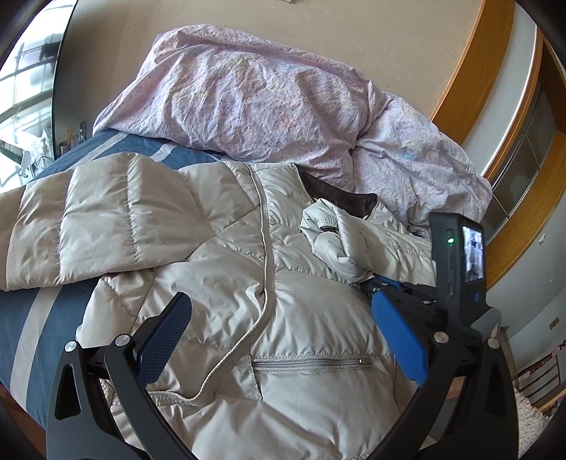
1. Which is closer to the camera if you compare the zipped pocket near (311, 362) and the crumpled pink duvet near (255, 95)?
The zipped pocket is closer to the camera.
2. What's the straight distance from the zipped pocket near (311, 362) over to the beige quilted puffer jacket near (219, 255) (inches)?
~5.1 in
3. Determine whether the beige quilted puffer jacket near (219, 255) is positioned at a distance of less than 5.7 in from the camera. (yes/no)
no
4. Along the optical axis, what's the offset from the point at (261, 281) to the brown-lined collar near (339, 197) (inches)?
The gap is 8.2 in.
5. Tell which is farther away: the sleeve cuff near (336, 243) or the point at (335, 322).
The sleeve cuff near (336, 243), by depth.
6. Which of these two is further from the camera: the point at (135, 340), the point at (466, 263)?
That's the point at (466, 263).
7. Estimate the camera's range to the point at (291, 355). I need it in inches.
It's roughly 6.0 in from the lens.
